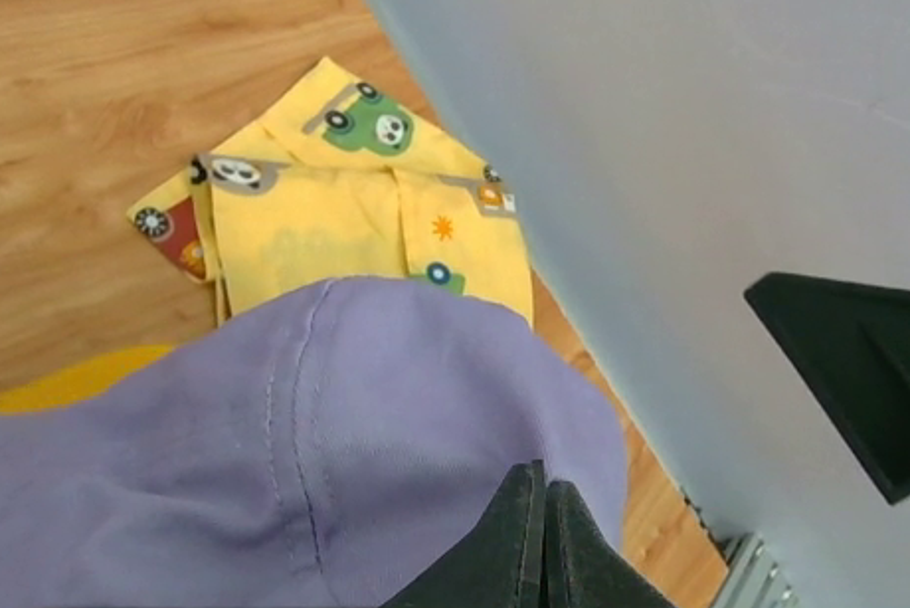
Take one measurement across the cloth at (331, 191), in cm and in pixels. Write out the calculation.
Actual span ≈ 26.6 cm
Edges: (153, 191), (509, 191)
Span in pixels = 509 - 153 = 356 px
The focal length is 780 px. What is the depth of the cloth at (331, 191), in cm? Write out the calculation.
Depth = focal length * actual span / span in pixels = 780 * 26.6 / 356 = 58.3 cm
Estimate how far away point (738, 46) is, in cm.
57.8
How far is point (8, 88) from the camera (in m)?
0.438
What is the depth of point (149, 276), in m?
0.461
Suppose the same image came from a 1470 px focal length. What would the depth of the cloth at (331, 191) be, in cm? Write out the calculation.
Depth = focal length * actual span / span in pixels = 1470 * 26.6 / 356 = 109.8 cm
